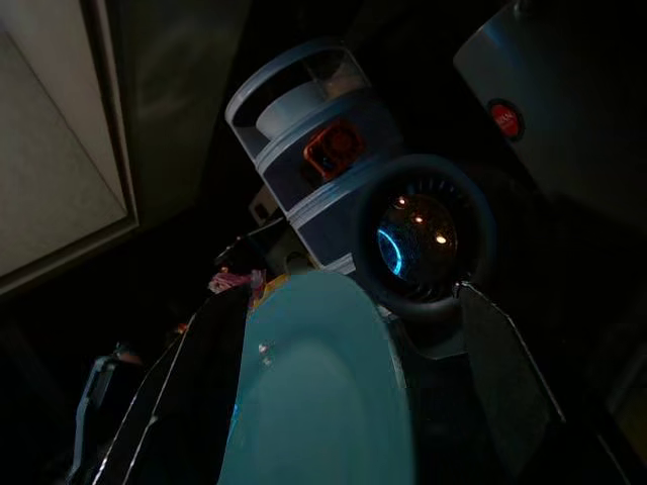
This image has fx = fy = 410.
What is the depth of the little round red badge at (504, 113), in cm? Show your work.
True span ≈ 4.4 cm
Edge pixels: (495, 100), (519, 136)
Apparent span = √((519 - 495)² + (136 - 100)²) = 43 px
Depth = focal length × true span / apparent span = 410 × 4.4 / 43 = 42.0 cm
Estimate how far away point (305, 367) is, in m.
0.217
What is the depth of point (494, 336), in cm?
8.7
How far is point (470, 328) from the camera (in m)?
0.099
